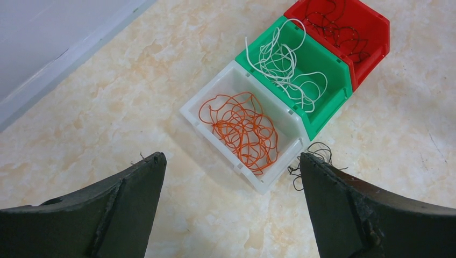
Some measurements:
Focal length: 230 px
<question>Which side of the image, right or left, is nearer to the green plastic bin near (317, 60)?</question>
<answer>Right</answer>
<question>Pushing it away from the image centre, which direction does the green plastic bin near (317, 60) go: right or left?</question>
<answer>Right</answer>
